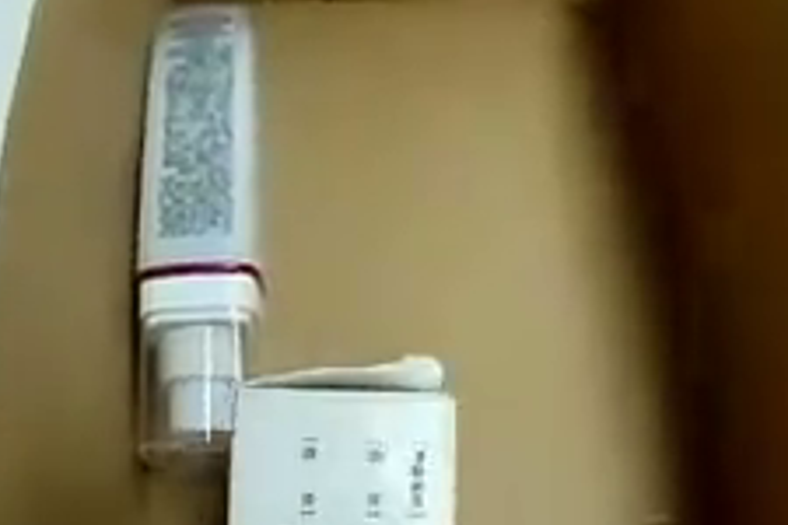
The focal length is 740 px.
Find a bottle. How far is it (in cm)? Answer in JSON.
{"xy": [197, 180], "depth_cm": 16.9}
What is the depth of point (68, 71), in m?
0.135
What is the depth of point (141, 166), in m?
0.175
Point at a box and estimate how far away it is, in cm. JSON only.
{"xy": [618, 148], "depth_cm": 20.2}
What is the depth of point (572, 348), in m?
0.183
